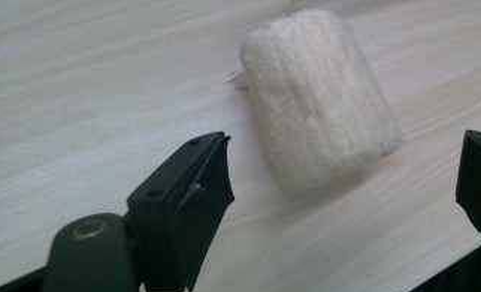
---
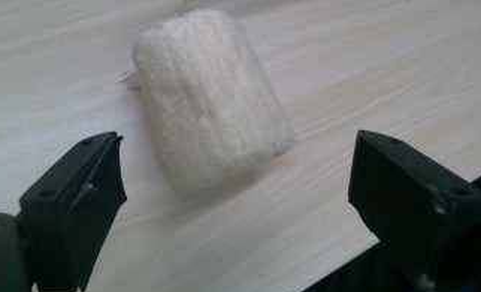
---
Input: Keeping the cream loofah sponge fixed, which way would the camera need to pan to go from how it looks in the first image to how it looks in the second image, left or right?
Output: right
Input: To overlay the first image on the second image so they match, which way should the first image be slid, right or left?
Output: left
